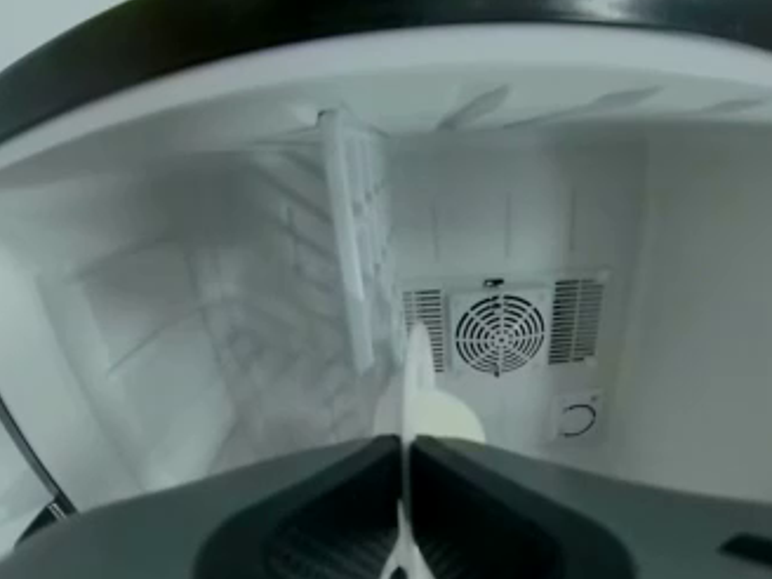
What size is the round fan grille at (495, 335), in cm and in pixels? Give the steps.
Actual size ≈ 8.1 cm
Endpoints: (464, 361), (536, 304)
Size in the image = √((536 − 464)² + (361 − 304)²) = 92 px
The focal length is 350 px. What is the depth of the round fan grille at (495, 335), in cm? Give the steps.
Distance from the camera = focal length × actual size ÷ size in the image = 350 × 8.1 ÷ 92 = 30.8 cm
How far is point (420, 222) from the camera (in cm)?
28.1
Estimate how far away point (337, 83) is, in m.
0.068
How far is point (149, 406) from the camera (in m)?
0.194
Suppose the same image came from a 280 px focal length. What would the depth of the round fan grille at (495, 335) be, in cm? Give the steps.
Distance from the camera = focal length × actual size ÷ size in the image = 280 × 8.1 ÷ 92 = 24.7 cm
